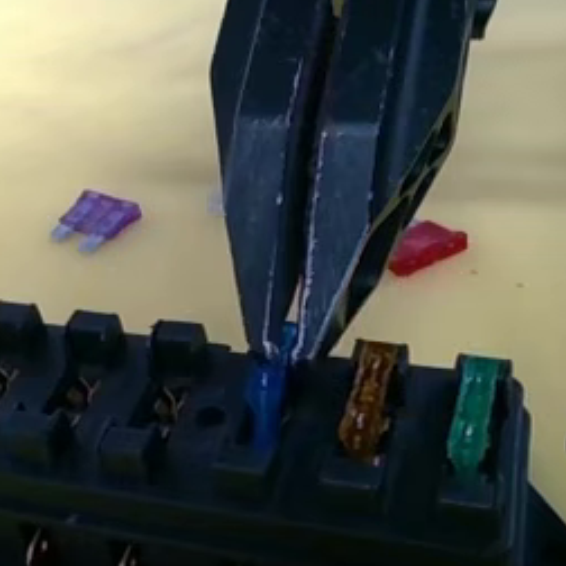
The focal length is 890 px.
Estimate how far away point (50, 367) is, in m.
0.151
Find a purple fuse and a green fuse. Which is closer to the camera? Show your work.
Purple fuse: at (97, 214), depth ≈ 24.1 cm
Green fuse: at (468, 443), depth ≈ 11.9 cm
Depths: 11.9 < 24.1
Closer to the camera: green fuse
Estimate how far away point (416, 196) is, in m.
0.127
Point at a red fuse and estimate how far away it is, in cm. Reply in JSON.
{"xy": [427, 243], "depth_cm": 20.8}
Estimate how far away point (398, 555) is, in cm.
11.9
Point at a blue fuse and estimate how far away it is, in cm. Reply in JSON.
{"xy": [268, 378], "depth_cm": 12.9}
